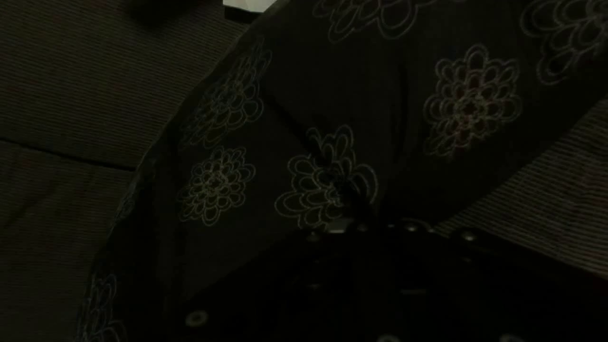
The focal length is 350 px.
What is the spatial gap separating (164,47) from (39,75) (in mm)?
180

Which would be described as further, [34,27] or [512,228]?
[34,27]

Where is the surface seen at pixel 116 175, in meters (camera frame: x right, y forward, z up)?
(-0.319, 0.588, -0.005)

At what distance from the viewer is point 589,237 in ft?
1.111

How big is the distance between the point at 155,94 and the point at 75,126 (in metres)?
0.127

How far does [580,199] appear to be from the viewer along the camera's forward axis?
0.342 m

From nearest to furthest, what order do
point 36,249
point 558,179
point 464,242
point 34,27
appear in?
1. point 464,242
2. point 558,179
3. point 34,27
4. point 36,249

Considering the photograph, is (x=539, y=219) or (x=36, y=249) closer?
(x=539, y=219)

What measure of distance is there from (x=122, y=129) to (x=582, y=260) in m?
0.628

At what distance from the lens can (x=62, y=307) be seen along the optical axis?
59.3 cm

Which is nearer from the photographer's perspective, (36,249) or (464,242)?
(464,242)

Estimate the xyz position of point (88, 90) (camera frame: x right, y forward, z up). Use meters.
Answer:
(-0.333, 0.534, 0.127)

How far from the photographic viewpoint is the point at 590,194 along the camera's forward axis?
1.114 ft

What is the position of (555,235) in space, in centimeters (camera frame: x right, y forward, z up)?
(25.1, 35.1, -6.3)

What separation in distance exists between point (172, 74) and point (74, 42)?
139 mm

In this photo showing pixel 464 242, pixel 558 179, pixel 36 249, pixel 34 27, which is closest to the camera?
pixel 464 242

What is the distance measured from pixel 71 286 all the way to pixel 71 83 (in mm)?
336

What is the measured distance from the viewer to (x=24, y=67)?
50.2 centimetres

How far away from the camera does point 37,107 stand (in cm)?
51.7

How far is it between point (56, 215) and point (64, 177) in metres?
0.064

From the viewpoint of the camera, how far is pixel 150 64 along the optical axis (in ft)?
1.838

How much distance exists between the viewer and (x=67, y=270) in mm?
585

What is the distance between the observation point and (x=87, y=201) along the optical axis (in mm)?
579
